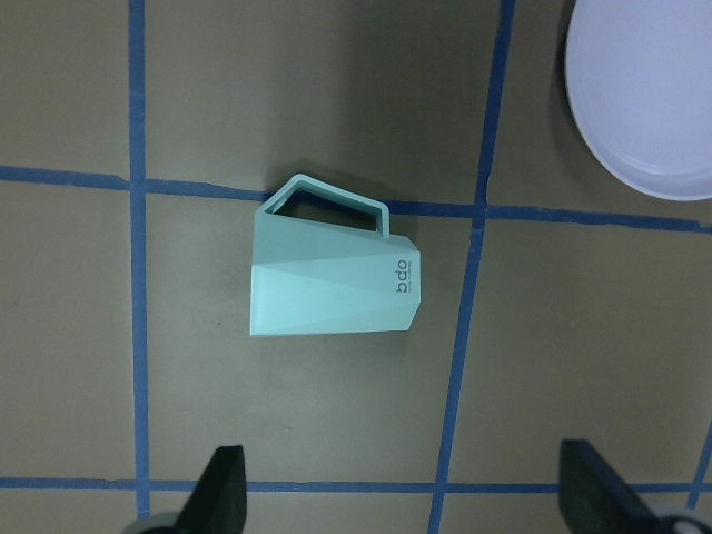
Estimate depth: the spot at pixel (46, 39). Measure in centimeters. 32 centimeters
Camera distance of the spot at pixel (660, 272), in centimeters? 41 centimeters
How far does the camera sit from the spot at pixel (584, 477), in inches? 5 inches
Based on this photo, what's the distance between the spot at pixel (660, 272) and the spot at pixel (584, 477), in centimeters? 34 centimeters
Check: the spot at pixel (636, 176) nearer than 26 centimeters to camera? no
